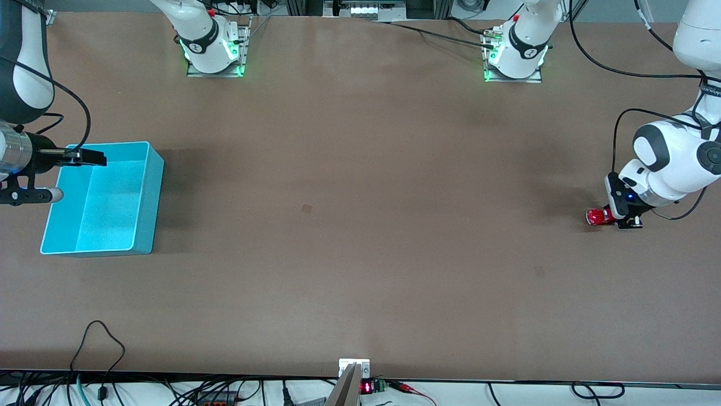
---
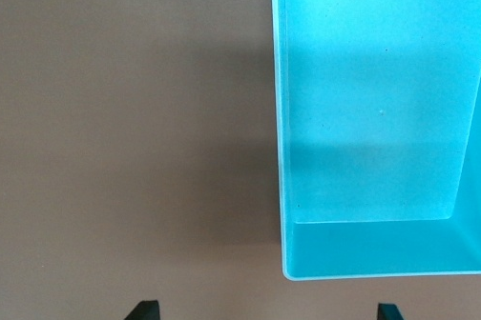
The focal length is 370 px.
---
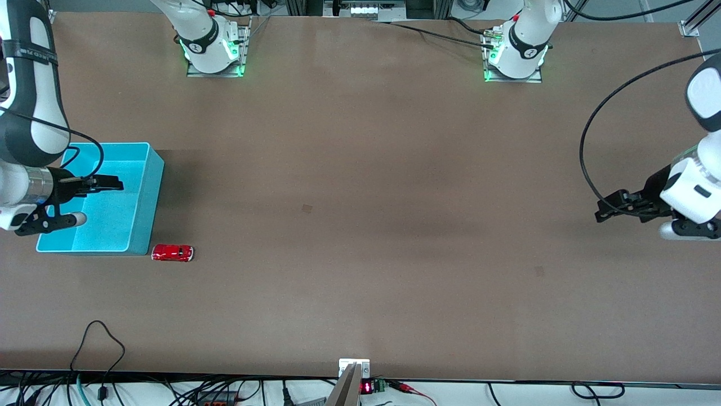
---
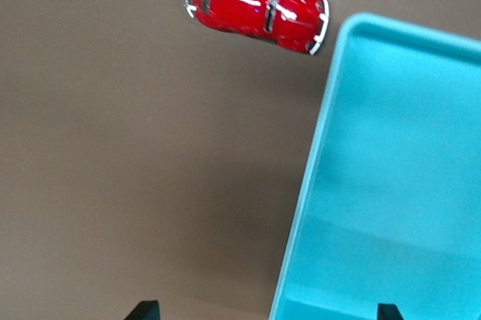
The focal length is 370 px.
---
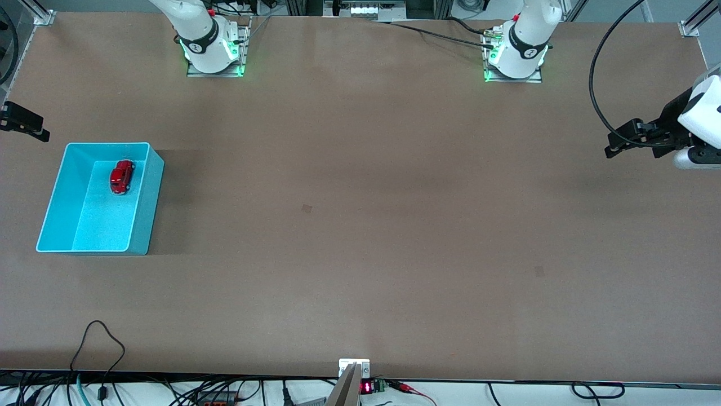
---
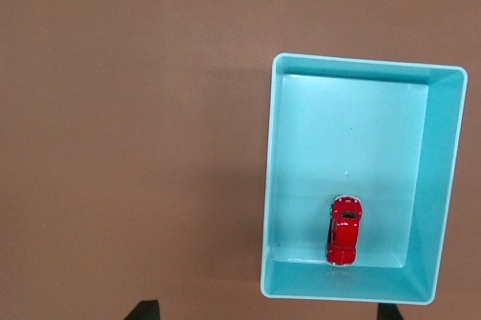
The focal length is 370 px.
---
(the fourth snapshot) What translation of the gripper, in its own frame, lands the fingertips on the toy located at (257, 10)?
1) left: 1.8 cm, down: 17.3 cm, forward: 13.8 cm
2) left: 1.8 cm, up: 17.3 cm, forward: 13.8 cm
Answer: 2) left: 1.8 cm, up: 17.3 cm, forward: 13.8 cm
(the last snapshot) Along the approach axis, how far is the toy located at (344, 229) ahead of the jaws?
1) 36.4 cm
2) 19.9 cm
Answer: 1) 36.4 cm
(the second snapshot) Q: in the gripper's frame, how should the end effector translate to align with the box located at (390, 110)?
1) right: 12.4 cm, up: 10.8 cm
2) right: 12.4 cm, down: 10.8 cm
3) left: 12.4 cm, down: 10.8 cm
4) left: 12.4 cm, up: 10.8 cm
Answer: 1) right: 12.4 cm, up: 10.8 cm
